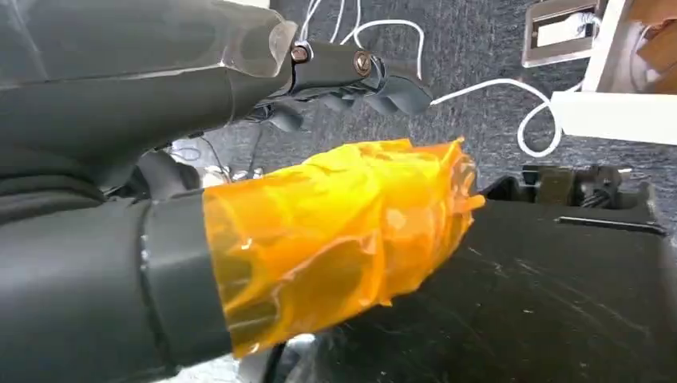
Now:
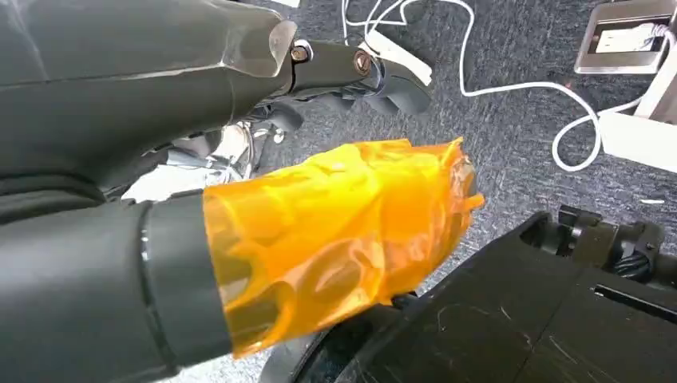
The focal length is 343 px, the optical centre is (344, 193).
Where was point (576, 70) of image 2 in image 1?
[524, 65]
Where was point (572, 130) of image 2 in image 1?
[533, 119]
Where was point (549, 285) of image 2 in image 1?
[515, 224]
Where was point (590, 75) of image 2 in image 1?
[537, 67]
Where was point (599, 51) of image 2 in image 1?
[540, 45]
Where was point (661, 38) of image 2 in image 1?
[591, 24]
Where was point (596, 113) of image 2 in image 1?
[550, 99]
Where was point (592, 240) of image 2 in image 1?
[552, 183]
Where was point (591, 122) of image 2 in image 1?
[548, 108]
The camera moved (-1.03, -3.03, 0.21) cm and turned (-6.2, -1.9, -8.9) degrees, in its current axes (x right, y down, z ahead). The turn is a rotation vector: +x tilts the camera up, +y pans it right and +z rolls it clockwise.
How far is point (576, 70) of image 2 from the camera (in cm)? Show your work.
Match in image 1: (524, 65)
Lens distortion: small
Without the rotation = (524, 65) rotated by (6.2, 1.9, 8.9) degrees = (569, 51)
Disparity in y = 51 - 70 = -19 px
Pixels from centre = 51 - 193 = -142 px
Depth = (focal length * move down - pixels from centre * move ahead) / disparity = (343 * (-3.03) - (-142) * 0.21) / (-19) = (-1039.29 - (-29.82)) / (-19) = -1009.47 / (-19) = 53.1 cm
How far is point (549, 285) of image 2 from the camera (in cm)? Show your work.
Match in image 1: (515, 224)
Lens distortion: small
Without the rotation = (515, 224) rotated by (6.2, 1.9, 8.9) degrees = (524, 214)
Disparity in y = 214 - 285 = -71 px
Pixels from centre = 214 - 193 = 21 px
Depth = (focal length * move down - pixels from centre * move ahead) / disparity = (343 * (-3.03) - 21 * 0.21) / (-71) = (-1039.29 - 4.41) / (-71) = -1043.7 / (-71) = 14.7 cm
